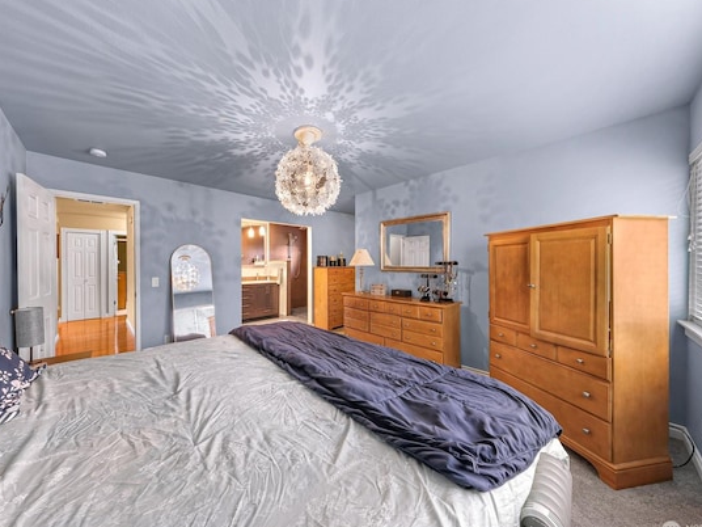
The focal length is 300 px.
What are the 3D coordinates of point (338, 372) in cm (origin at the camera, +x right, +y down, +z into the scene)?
(-7, 58, 157)

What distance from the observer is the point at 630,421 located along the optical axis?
1872 mm

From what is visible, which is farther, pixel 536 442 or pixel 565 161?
pixel 565 161

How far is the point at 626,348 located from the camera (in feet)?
6.20

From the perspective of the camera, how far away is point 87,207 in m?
5.77

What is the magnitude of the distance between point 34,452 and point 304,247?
252 inches

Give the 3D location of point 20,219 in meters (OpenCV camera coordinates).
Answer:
(-2.70, -0.36, 2.35)

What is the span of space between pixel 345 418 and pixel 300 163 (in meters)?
1.87

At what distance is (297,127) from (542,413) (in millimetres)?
2472

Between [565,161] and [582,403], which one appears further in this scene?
[565,161]

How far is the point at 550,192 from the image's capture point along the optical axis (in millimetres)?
2983

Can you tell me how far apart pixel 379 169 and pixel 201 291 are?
2.98 m

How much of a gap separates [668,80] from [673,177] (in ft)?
2.53

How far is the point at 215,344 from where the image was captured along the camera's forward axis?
2.27 m

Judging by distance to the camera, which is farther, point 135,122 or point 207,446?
point 135,122

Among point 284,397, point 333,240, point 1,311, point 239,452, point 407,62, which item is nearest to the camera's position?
point 239,452

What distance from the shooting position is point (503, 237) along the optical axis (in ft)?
8.71

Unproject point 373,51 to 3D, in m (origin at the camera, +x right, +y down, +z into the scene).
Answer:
(0.12, -1.15, 1.66)

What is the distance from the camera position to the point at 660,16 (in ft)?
4.92

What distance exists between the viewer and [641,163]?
2504 millimetres

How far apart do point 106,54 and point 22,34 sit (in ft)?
1.15

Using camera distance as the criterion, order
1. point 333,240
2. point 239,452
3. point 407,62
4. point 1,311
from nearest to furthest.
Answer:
point 239,452, point 407,62, point 1,311, point 333,240

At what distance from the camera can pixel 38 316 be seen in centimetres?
227
